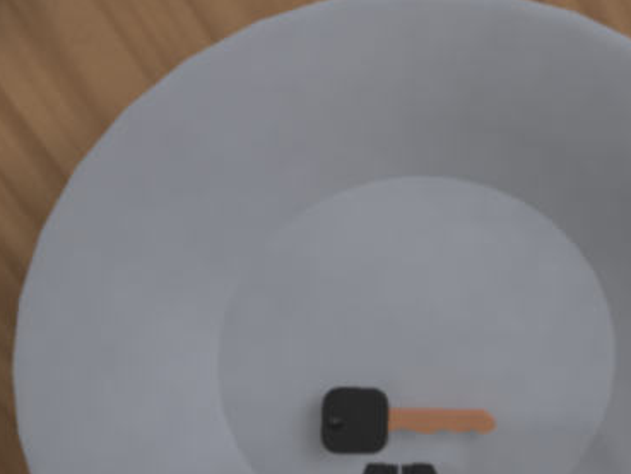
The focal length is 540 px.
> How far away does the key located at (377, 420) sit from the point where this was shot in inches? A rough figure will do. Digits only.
6
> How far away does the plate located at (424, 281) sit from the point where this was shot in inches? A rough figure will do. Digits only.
6
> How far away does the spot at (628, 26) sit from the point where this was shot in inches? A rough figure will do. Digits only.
5
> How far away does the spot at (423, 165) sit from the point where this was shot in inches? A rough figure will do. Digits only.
5
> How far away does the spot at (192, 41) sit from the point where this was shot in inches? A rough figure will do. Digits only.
5
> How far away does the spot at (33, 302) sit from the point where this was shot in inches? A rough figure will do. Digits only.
5
